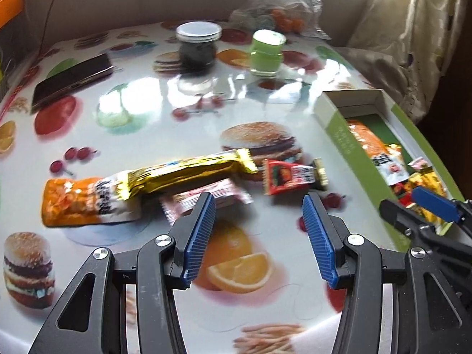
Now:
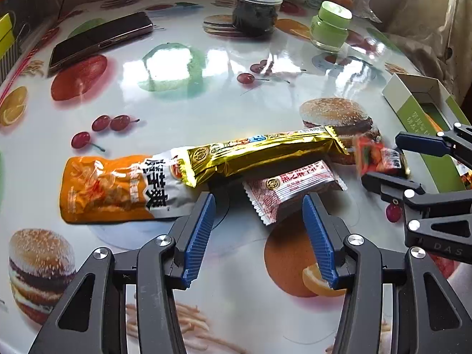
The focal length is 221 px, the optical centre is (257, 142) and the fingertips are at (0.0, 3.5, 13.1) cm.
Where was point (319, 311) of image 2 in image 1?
[225, 304]
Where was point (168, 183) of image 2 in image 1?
[112, 198]
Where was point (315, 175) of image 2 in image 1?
[215, 190]
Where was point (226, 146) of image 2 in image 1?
[149, 170]
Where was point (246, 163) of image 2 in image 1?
[164, 182]
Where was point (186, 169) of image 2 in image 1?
[122, 187]
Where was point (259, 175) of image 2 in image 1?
[174, 192]
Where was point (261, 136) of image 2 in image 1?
[176, 161]
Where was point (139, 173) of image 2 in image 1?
[93, 190]
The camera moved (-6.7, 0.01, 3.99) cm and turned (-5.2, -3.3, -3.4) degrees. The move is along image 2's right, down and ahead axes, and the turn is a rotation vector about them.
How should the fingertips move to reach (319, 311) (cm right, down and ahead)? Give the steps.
Match in image 1: (225, 304)
Lens distortion: too large to triangulate
Depth ≈ 11.1 cm
Right of the camera ≈ 4.2 cm
Down from the camera ≈ 11.4 cm
From the fingertips = (right, down, depth) - fingertips = (4.2, 11.4, 11.1) - (0.0, 3.5, 13.1) = (4.2, 7.9, -2.0) cm
Would the fingertips close on that exact spot? no
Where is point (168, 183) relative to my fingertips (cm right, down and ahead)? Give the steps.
Match in image 1: (112, 198)
Lens distortion: too large to triangulate
Depth ≈ 14.0 cm
Right of the camera ≈ -6.0 cm
Down from the camera ≈ 2.8 cm
From the fingertips = (right, down, depth) - fingertips = (-6.0, 2.8, 14.0) - (0.0, 3.5, 13.1) = (-6.0, -0.7, 0.9) cm
Would the fingertips close on that exact spot? no
